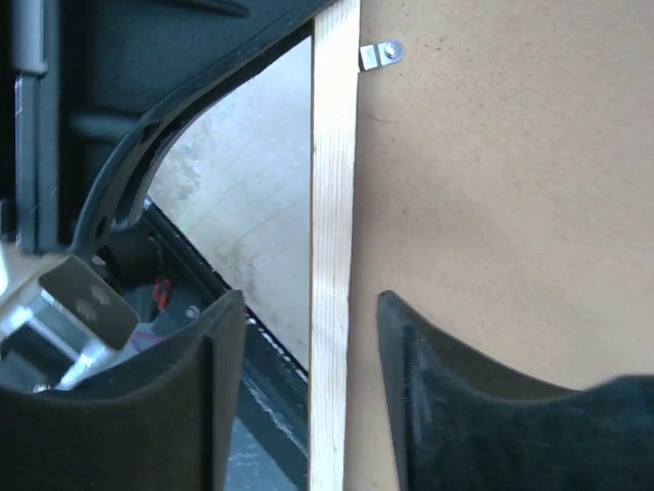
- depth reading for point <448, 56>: 30 centimetres.
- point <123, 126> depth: 12 centimetres.
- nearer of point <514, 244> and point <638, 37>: Point <638, 37>.
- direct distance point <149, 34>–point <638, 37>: 27 centimetres.
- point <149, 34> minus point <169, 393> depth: 6 centimetres.
